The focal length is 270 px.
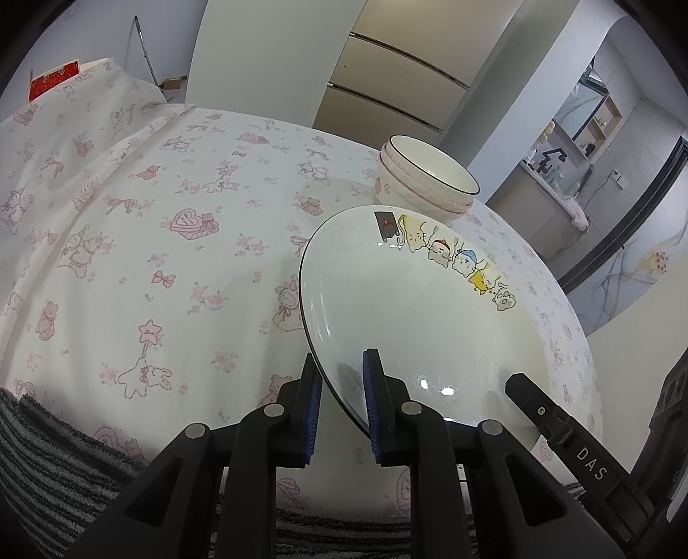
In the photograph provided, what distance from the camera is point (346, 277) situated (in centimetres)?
17.2

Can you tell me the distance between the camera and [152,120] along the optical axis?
252 millimetres

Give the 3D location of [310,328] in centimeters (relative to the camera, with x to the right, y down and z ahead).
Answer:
(-1.4, 1.7, 11.4)

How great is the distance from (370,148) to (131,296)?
0.447m

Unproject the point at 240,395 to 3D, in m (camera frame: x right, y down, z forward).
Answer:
(-0.061, 0.063, 0.141)

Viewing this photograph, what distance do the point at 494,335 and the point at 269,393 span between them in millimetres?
182

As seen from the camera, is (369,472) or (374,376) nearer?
(374,376)

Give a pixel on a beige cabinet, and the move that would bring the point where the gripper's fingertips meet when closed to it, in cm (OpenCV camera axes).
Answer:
(387,78), offset (17.5, -86.8, 64.8)

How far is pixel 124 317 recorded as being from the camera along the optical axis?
13.4 cm

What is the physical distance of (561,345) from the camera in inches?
12.82

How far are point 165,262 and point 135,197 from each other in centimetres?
10.1

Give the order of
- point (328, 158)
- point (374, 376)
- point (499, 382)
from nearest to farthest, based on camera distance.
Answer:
1. point (374, 376)
2. point (499, 382)
3. point (328, 158)

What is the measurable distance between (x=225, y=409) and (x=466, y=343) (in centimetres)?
17.9

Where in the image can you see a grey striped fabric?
[43, 473]

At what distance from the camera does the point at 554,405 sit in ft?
0.371

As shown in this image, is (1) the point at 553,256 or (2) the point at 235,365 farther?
(1) the point at 553,256

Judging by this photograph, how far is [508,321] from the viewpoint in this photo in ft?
0.650

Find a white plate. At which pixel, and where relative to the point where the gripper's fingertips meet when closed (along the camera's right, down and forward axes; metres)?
(409, 310), offset (0.049, -0.020, 0.060)

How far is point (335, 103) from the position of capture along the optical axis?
2.899ft

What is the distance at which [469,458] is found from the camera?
0.062 metres
